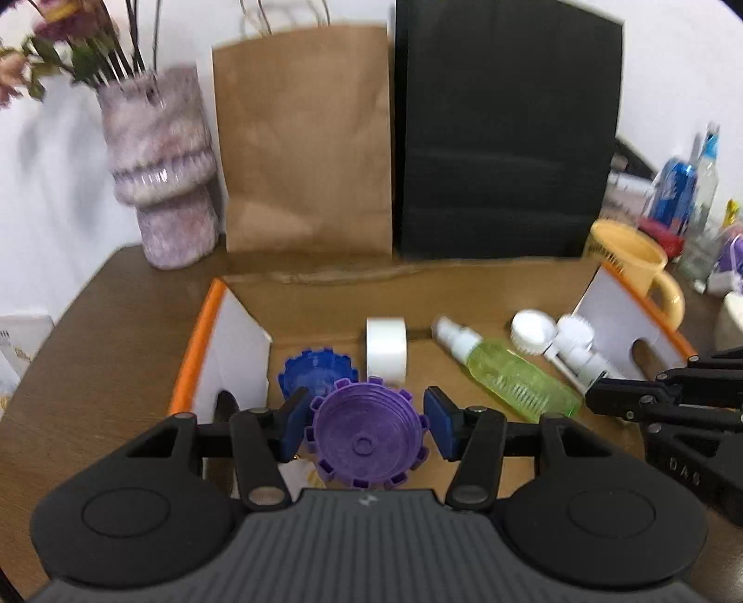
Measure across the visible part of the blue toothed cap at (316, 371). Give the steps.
Real size ~ 5.4 cm
Edge pixels: (277, 376), (355, 368)
Size in pixels = sqrt((355 - 277)**2 + (376 - 368)**2) = 78 px
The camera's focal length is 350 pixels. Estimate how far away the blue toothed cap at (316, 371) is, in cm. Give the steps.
Distance from the camera = focal length * real size / size in pixels = 350 * 5.4 / 78 = 24.2 cm
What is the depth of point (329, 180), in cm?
36.3
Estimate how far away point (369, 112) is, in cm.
32.4
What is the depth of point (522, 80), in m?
0.267
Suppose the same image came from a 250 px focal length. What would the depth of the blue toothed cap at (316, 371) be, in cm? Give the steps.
Distance from the camera = focal length * real size / size in pixels = 250 * 5.4 / 78 = 17.3 cm
